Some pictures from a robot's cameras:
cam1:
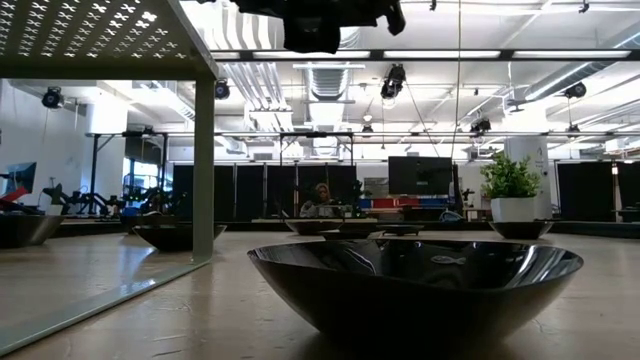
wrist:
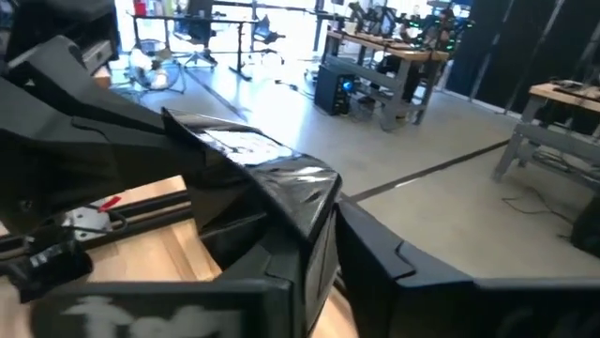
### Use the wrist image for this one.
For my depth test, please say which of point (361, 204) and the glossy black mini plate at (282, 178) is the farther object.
Point (361, 204).

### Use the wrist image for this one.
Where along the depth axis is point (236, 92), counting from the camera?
13.2 feet.

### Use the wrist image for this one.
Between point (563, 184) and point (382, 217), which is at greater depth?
Point (563, 184).

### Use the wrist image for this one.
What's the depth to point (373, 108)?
12.6 feet.

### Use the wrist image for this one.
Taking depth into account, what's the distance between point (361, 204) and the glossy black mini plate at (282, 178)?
7.0 feet.

